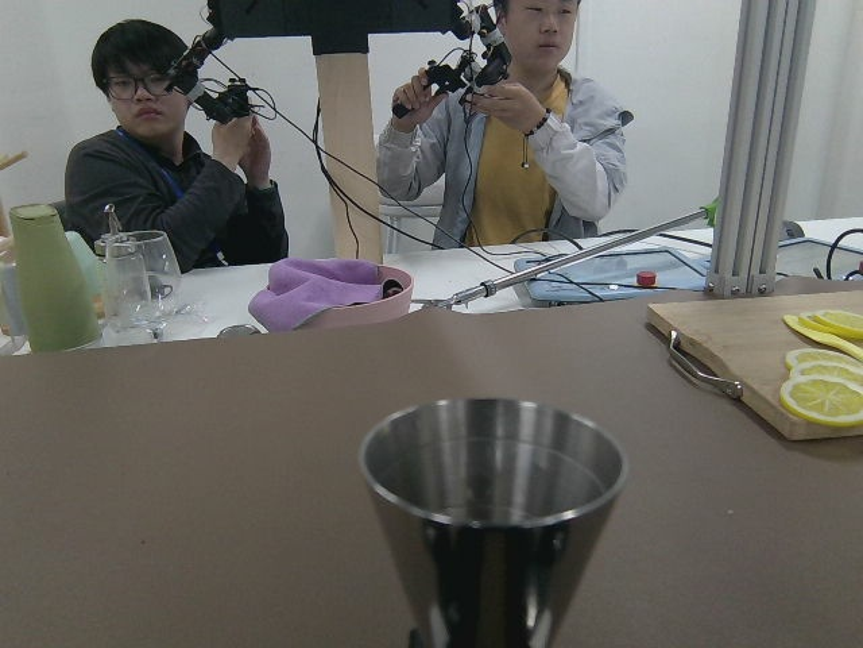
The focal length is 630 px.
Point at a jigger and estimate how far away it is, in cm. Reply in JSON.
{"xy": [495, 492], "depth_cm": 13.0}
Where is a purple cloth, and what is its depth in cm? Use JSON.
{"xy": [306, 286], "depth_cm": 76.4}
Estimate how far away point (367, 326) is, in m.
0.663
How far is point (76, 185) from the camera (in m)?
1.231
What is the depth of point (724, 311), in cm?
61.2
